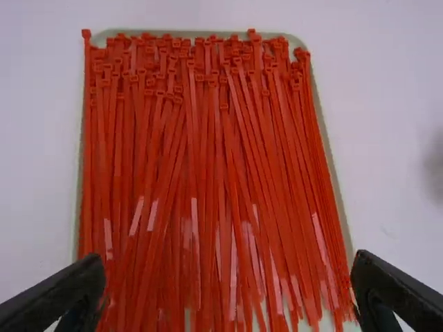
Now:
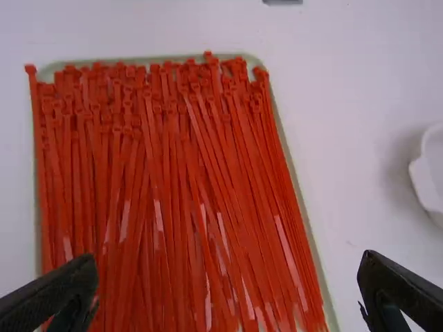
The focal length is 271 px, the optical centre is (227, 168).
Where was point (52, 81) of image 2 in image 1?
[105, 46]
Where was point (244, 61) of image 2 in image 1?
[286, 41]
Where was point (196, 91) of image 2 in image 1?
[238, 64]
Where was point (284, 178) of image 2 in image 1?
[318, 156]
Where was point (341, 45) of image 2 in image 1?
[386, 33]
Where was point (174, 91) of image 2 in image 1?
[216, 64]
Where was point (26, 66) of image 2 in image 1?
[83, 31]
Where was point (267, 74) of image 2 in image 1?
[309, 55]
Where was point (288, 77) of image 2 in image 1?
[329, 61]
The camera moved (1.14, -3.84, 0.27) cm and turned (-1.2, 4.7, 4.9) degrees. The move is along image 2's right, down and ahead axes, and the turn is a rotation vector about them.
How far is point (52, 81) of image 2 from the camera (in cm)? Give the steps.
In image 1: (105, 46)
Lens distortion: small
With the camera's turn undone = (105, 46) rotated by (1.2, -4.7, -4.9) degrees = (65, 46)
Shift in y = 46 - 81 = -35 px
Pixels from centre = 46 - 168 = -122 px
Depth = (focal length * move down - pixels from centre * move ahead) / shift = (271 * (-3.84) - (-122) * 0.27) / (-35) = (-1040.64 - (-32.94)) / (-35) = -1007.7 / (-35) = 28.8 cm
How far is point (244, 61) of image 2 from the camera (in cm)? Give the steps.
In image 1: (286, 41)
Lens distortion: small
With the camera's turn undone = (286, 41) rotated by (1.2, -4.7, -4.9) degrees = (252, 32)
Shift in y = 32 - 61 = -29 px
Pixels from centre = 32 - 168 = -136 px
Depth = (focal length * move down - pixels from centre * move ahead) / shift = (271 * (-3.84) - (-136) * 0.27) / (-29) = (-1040.64 - (-36.72)) / (-29) = -1003.92 / (-29) = 34.6 cm
